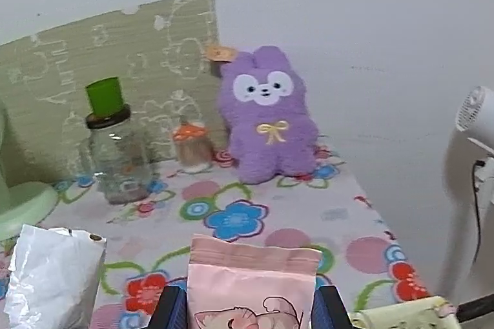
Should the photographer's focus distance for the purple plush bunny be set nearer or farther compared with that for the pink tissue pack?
farther
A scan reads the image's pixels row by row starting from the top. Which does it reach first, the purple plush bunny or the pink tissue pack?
the purple plush bunny
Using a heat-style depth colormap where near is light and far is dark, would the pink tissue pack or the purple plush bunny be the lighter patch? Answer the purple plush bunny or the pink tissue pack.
the pink tissue pack
